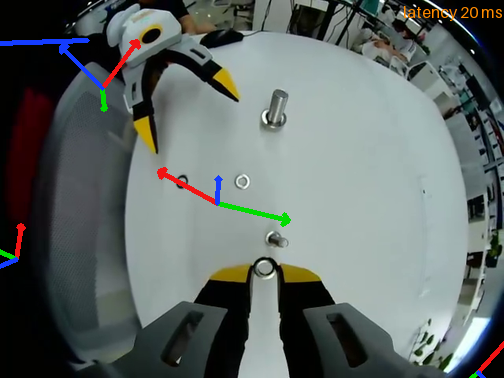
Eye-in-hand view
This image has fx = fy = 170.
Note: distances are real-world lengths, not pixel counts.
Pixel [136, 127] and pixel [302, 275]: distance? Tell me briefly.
22.3 cm or so.
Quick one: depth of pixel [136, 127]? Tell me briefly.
Looks like 15.1 cm.
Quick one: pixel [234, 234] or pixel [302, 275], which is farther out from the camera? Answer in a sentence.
Pixel [234, 234] sits farther back.
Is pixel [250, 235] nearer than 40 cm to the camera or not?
yes
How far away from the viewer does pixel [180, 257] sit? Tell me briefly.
Looks like 18.9 cm.
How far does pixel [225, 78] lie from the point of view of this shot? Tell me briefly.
About 17.4 cm.
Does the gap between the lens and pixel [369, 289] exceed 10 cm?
yes
